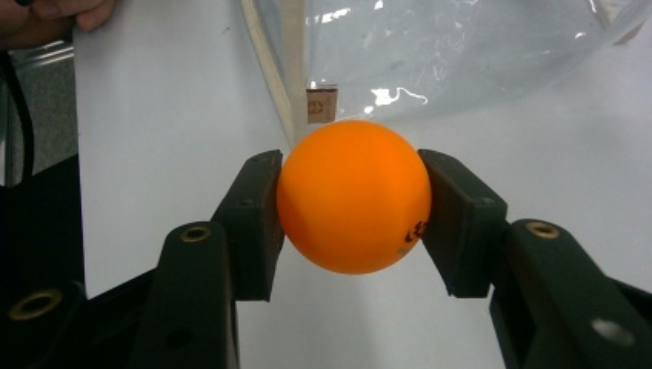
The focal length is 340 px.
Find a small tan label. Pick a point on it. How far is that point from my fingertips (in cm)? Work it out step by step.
Where the fingertips would meet: pixel (351, 203), depth ~ 11.2 cm
Small tan label: pixel (322, 105), depth ~ 19.4 cm
Forward = object depth - fingertip depth = 19.4 - 11.2 = 8.2 cm
Right of the fingertips ~ -1.1 cm
Down from the fingertips ~ -5.2 cm
Total distance = sqrt(forward**2 + right**2 + down**2) = sqrt(8.2**2 + (-1.1)**2 + (-5.2)**2) = 9.8 cm
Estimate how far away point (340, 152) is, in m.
0.088
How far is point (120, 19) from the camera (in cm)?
28.4
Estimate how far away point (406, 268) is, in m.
0.207
